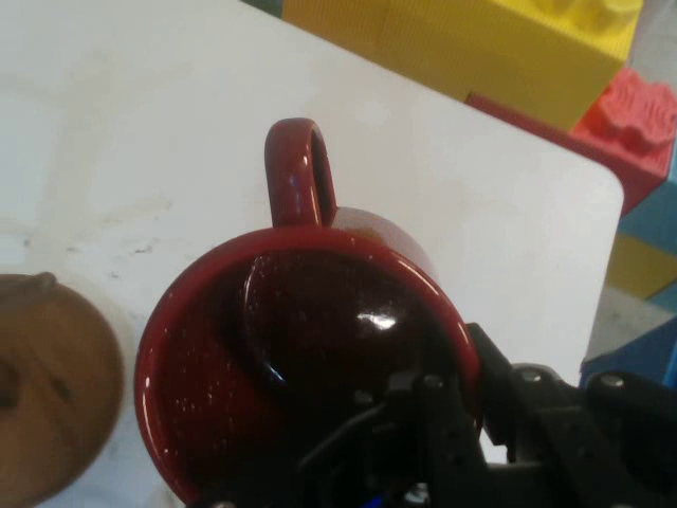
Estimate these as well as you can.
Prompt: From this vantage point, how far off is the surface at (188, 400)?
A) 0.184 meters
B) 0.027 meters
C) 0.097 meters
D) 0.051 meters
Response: A)

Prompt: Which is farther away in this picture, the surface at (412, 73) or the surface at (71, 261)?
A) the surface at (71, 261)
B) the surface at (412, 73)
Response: B)

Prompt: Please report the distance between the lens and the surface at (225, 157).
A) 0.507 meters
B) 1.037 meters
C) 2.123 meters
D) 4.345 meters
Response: A)

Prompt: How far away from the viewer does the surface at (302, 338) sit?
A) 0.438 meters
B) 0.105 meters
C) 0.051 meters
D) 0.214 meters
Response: D)

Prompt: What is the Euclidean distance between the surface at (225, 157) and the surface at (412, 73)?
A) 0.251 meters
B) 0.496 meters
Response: B)

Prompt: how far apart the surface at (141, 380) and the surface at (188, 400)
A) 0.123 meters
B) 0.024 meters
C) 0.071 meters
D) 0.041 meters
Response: B)

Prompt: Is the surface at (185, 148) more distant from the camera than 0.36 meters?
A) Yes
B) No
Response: A)

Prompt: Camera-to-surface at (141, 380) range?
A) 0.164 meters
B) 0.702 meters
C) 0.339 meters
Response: A)

